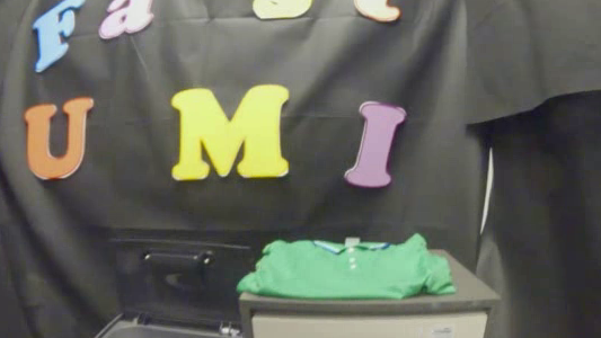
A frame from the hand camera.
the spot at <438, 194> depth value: 1037 millimetres.
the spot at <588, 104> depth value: 558 millimetres.
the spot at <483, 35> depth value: 922 millimetres.
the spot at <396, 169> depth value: 1087 millimetres.
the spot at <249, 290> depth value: 506 millimetres.
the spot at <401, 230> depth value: 1068 millimetres.
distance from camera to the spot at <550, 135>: 699 millimetres.
